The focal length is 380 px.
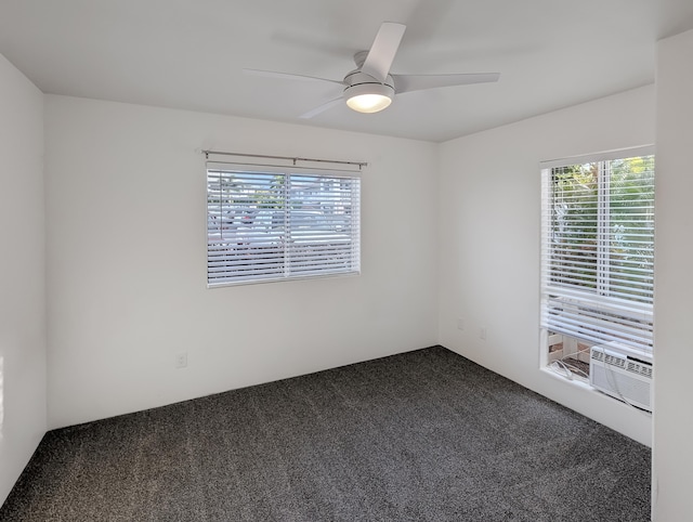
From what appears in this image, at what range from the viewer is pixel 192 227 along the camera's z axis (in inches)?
121

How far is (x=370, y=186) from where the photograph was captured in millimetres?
3871

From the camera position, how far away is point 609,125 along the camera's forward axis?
2.67m

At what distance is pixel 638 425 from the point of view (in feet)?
8.41

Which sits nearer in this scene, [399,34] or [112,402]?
[399,34]

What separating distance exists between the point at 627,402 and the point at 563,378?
483mm

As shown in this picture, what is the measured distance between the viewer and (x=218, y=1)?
152 cm

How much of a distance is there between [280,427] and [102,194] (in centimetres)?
215

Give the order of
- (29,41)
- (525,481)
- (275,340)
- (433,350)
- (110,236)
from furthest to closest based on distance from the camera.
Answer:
(433,350) > (275,340) > (110,236) > (525,481) > (29,41)

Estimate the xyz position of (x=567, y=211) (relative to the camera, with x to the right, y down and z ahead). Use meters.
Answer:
(1.78, -0.40, 3.03)

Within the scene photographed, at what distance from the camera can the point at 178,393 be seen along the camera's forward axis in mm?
3113

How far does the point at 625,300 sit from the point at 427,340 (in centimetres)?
211

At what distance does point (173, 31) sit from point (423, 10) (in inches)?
45.1

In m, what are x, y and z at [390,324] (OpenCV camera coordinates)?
(0.48, 0.69, 4.12)

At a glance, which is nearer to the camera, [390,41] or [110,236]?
[390,41]

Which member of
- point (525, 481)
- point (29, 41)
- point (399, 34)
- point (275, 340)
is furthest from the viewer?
point (275, 340)

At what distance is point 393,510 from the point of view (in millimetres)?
1979

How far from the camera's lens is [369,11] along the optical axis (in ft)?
5.18

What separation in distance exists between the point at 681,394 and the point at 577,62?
1.80 metres

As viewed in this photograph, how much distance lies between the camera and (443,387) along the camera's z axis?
3.41 metres

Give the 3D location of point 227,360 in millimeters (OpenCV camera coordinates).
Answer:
(-1038, 868, 3295)

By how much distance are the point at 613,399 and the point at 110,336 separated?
374 centimetres

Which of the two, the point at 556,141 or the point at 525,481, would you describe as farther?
the point at 556,141
